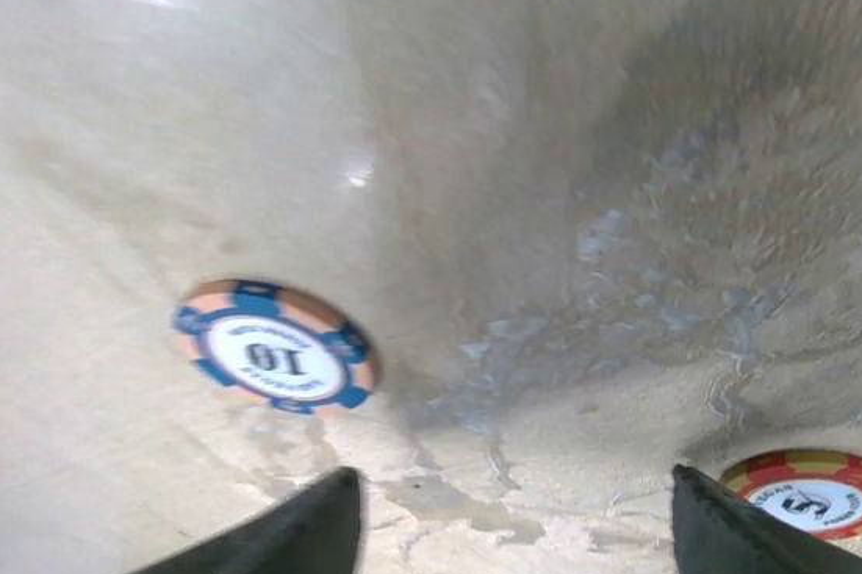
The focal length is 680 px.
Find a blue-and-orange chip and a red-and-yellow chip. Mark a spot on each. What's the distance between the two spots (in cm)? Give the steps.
Blue-and-orange chip: at (276, 346), depth ≈ 13.3 cm
Red-and-yellow chip: at (812, 495), depth ≈ 15.0 cm
Gap in the image plane ≈ 11.7 cm
Depth gap = 15.0 − 13.3 = 1.7 cm
Straight-line distance = √(gap in the image plane² + depth gap²) = √(11.7² + 1.7²) = 11.8 cm
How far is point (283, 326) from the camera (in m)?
0.13
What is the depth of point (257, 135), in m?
0.10
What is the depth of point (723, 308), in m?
0.11
